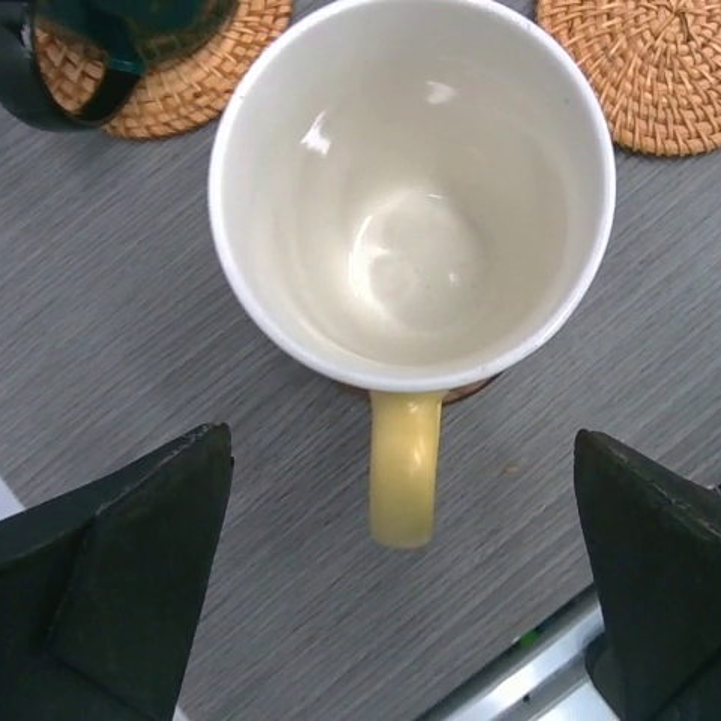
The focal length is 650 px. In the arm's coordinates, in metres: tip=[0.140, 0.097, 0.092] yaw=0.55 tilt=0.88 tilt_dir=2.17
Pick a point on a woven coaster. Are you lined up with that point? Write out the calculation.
Woven coaster: at (693, 63)
Where the gripper would land, going straight down: (401, 442)
Gap right in the image ~ 0.097 m
Gap up in the image ~ 0.124 m
Image right, in the arm's axes = (cos(yaw), sin(yaw)) = (cos(0.55), sin(0.55)) = (0.853, 0.523)
Image up, in the arm's axes = (-sin(yaw), cos(yaw)) = (-0.523, 0.853)
Move = gap right * image right + gap up * image up = 0.097 * (0.853, 0.523) + 0.124 * (-0.523, 0.853) = (0.018, 0.157) m
New position = tip + move = (0.140, 0.097) + (0.018, 0.157) = (0.158, 0.254) m
Length of the move = sqrt(0.018**2 + 0.157**2) = 0.158 m
Lined up (within 0.02 m)? 0.158 >= 0.02, so no
